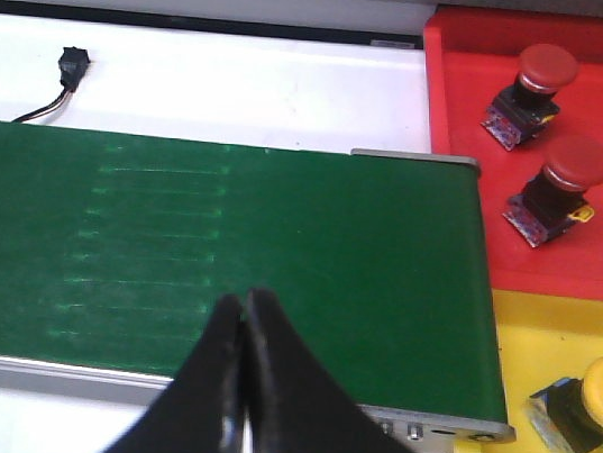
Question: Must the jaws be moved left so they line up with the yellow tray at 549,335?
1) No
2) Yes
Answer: 1

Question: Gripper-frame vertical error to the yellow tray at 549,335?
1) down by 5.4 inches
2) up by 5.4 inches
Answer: 1

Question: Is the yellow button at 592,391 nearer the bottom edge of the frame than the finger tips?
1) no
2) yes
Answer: 2

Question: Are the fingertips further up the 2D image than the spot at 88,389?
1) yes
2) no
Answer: 1

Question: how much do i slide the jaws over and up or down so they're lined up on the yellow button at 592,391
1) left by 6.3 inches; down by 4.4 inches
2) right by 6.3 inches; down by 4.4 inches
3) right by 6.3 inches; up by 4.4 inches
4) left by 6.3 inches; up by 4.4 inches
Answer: 2

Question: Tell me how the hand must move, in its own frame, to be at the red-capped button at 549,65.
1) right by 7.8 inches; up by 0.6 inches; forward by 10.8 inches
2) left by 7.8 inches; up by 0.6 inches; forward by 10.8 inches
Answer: 1

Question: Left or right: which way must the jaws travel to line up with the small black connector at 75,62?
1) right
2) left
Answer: 2

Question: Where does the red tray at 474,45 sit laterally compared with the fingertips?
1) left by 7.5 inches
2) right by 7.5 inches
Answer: 2

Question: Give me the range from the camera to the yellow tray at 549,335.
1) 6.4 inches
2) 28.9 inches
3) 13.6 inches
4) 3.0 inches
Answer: 3

